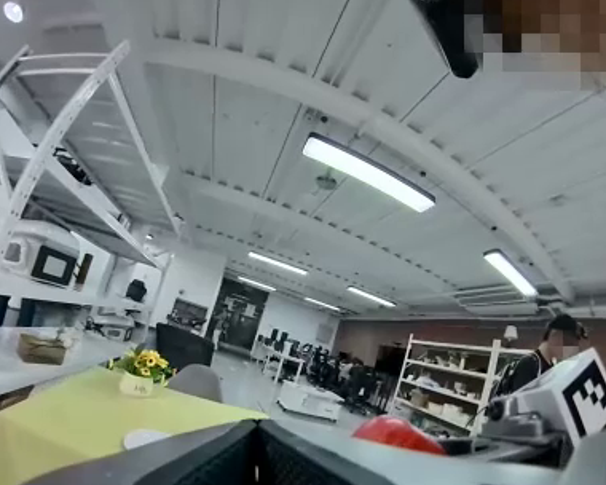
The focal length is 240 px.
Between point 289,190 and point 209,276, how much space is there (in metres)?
3.108

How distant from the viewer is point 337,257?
178.70 inches

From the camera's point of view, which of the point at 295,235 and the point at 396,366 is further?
the point at 396,366

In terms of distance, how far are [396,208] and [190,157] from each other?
2512mm

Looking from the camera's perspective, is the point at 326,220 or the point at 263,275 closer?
the point at 326,220

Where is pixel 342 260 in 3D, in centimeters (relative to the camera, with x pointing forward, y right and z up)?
(460.5, 73.4, -33.0)

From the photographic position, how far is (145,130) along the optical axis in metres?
2.025

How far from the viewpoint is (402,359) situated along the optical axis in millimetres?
4664

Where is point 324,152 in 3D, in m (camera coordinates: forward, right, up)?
(1.888, 0.174, 0.686)

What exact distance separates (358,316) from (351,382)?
1.618 m

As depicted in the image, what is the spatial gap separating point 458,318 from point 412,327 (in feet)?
3.246

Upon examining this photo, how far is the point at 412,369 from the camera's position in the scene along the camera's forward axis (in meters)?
4.446

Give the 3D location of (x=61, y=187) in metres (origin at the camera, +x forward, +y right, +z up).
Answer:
(0.668, -0.904, 0.280)

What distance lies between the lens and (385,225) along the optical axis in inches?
128.35

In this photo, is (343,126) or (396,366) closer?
(343,126)

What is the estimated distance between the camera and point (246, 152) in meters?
2.613

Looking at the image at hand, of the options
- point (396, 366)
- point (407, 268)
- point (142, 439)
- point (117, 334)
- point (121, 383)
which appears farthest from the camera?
point (396, 366)

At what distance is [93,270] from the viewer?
406.5cm

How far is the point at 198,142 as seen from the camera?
100.88 inches

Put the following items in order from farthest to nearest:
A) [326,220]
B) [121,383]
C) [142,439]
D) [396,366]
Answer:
[396,366] > [326,220] > [121,383] > [142,439]

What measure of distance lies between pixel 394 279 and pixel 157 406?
4678 mm

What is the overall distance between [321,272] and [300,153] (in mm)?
2953

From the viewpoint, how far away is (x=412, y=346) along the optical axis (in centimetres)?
474.0
